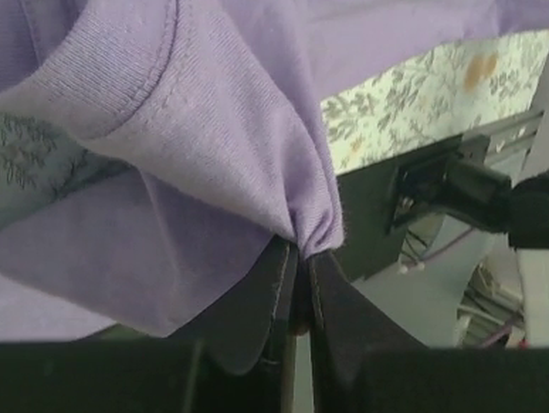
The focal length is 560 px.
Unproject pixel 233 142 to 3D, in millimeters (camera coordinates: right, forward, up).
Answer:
(-10, 142, 16)

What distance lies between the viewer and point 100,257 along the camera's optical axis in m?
0.221

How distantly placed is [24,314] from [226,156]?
0.529 feet

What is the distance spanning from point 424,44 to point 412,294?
335 mm

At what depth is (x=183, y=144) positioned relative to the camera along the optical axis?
0.133 m

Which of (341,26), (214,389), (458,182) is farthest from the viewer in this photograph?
(458,182)

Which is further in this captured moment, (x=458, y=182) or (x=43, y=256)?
(x=458, y=182)

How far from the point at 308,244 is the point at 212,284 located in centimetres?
4.3

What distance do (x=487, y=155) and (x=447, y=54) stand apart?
0.227m

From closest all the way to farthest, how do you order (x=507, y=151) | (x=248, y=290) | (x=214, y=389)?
(x=214, y=389) → (x=248, y=290) → (x=507, y=151)

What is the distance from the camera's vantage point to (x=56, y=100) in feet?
0.389

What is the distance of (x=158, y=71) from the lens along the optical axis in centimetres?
12.5

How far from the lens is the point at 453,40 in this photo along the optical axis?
17.23 inches

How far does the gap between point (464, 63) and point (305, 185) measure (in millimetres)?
399

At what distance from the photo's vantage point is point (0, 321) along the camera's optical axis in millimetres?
246

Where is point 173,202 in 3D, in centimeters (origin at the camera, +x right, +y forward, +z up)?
(-2.8, 15.7, 0.1)

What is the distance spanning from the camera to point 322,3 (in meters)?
0.293

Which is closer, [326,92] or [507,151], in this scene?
[326,92]

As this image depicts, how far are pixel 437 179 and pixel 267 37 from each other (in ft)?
1.188

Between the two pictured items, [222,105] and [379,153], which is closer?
[222,105]

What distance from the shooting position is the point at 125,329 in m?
0.306

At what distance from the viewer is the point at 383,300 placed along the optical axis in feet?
1.933

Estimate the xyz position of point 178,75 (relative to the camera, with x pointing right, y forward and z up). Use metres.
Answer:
(-0.022, 0.128, 0.030)
